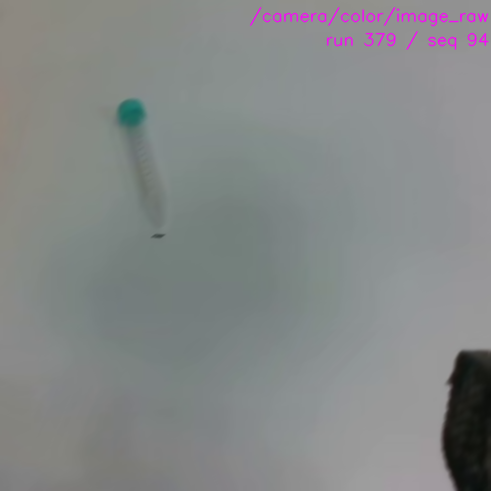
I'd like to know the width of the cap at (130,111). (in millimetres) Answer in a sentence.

To grasp the cap at (130,111), the gripper must open about 22 mm.

